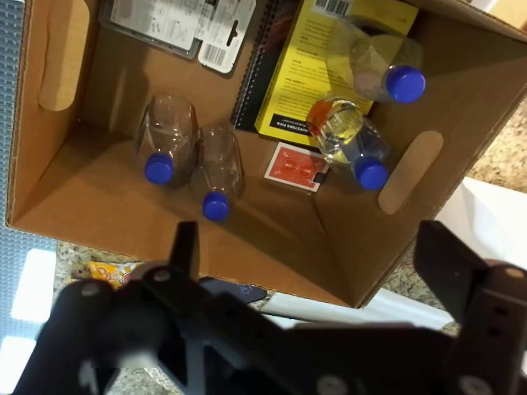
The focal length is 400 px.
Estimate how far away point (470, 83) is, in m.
0.354
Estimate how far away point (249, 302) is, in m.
0.638
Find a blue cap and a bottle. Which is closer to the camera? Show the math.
Blue cap: pixel (404, 78), depth: about 35.0 cm
Bottle: pixel (353, 146), depth: about 43.9 cm
Comparison: 35.0 < 43.9
Closer: blue cap
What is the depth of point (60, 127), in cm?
46.6
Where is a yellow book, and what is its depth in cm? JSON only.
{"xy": [301, 83], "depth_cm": 53.1}
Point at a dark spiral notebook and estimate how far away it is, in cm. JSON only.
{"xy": [250, 94], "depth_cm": 55.0}
